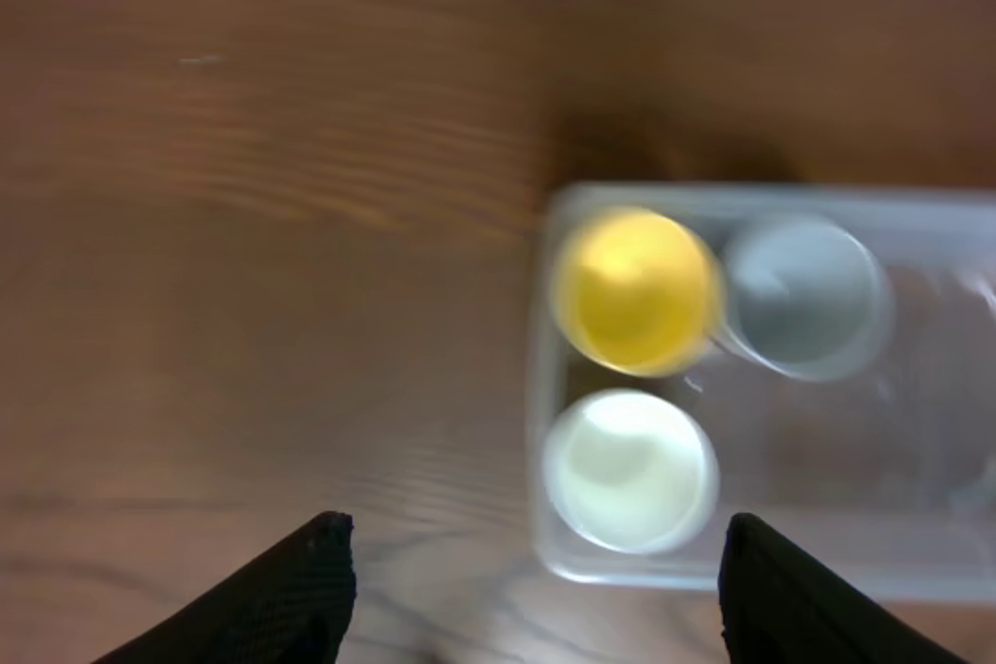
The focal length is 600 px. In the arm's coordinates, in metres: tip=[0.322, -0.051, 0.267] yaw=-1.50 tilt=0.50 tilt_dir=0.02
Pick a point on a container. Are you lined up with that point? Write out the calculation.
Container: at (926, 463)
Going straight down, the gripper lands at: (514, 404)
Offset right in the picture ≈ 0.261 m
Offset up in the picture ≈ -0.036 m
Picture right, in the arm's axes = (cos(yaw), sin(yaw)) = (cos(-1.50), sin(-1.50)) = (0.071, -0.997)
Picture up, in the arm's axes = (-sin(yaw), cos(yaw)) = (0.997, 0.071)
Move = offset right * picture right + offset up * picture up = 0.261 * (0.071, -0.997) + (-0.036) * (0.997, 0.071) = (-0.017, -0.263) m
Goal = tip + move = (0.322, -0.051) + (-0.017, -0.263) = (0.305, -0.314) m
Distance to move = sqrt((-0.017)^2 + (-0.263)^2) = 0.264 m
Lined up (within 0.02 m)? 0.264 >= 0.02, so no
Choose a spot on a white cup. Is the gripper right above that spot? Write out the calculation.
White cup: at (631, 478)
Going straight down, the gripper lands at: (514, 404)
Offset right in the picture ≈ 0.056 m
Offset up in the picture ≈ -0.028 m
Picture right, in the arm's axes = (cos(yaw), sin(yaw)) = (cos(-1.50), sin(-1.50)) = (0.071, -0.997)
Picture up, in the arm's axes = (-sin(yaw), cos(yaw)) = (0.997, 0.071)
Move = offset right * picture right + offset up * picture up = 0.056 * (0.071, -0.997) + (-0.028) * (0.997, 0.071) = (-0.024, -0.058) m
Goal = tip + move = (0.322, -0.051) + (-0.024, -0.058) = (0.298, -0.109) m
Distance to move = sqrt((-0.024)^2 + (-0.058)^2) = 0.063 m
Lined up (within 0.02 m)? 0.063 >= 0.02, so no
